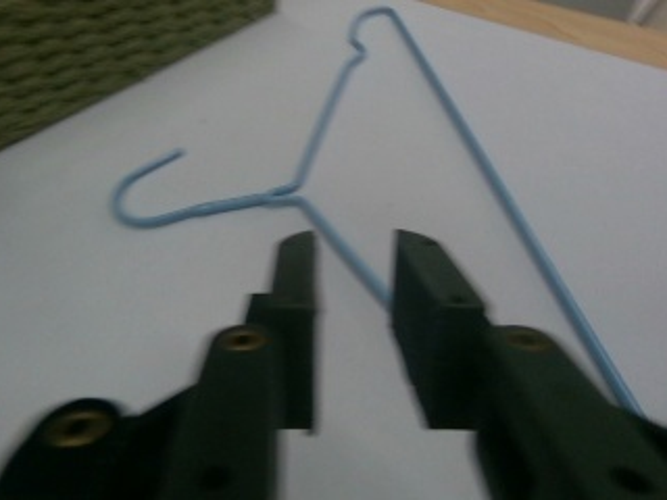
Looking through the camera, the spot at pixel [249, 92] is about 29.9 cm away.
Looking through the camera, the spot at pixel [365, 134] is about 26.6 cm away.
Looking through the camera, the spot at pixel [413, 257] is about 8.6 cm away.
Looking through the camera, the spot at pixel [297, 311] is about 7.6 cm away.
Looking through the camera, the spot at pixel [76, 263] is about 21.3 cm away.
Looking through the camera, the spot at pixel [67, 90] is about 28.2 cm away.
